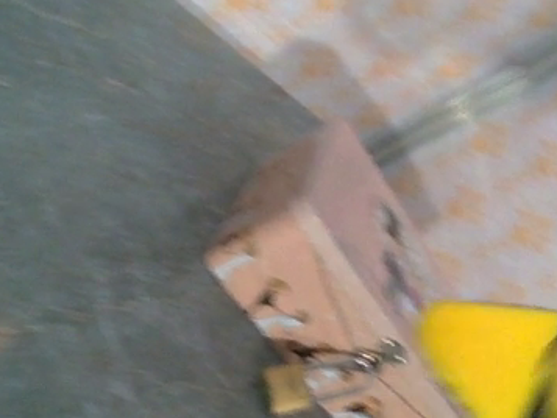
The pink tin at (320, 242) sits 37 cm from the camera.
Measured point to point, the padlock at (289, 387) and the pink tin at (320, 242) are 10 cm apart.
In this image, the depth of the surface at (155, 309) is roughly 34 cm.
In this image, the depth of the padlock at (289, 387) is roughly 38 cm.
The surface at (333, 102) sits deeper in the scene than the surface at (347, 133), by 29 cm.
